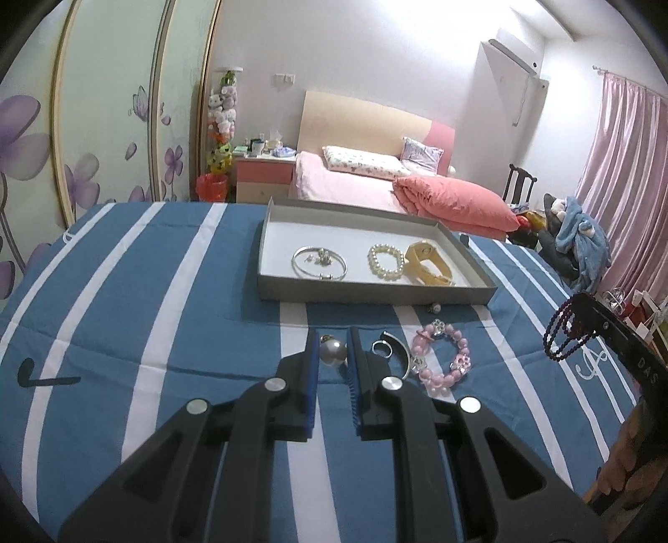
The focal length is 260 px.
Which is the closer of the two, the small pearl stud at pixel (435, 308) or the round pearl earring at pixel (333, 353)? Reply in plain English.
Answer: The round pearl earring, I think.
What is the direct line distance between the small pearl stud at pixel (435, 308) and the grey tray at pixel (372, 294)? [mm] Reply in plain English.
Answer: It's about 90 millimetres.
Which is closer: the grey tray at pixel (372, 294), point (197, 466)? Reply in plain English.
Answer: It looks like point (197, 466) is nearer.
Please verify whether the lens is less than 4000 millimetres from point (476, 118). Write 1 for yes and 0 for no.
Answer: 1
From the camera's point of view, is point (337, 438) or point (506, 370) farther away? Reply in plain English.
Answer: Point (506, 370) is the more distant one.
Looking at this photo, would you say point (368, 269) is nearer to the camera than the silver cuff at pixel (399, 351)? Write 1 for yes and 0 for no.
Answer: 0
